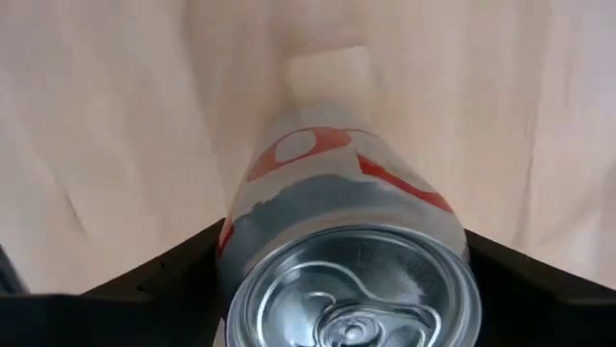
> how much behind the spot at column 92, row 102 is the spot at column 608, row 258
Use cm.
4.1
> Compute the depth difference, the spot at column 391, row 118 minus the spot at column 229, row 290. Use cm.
10.2
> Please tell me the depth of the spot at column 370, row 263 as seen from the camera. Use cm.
6.8
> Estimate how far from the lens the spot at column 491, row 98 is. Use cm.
16.7
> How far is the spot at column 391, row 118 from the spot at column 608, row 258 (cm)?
18.0
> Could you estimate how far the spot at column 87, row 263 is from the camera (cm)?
19.8
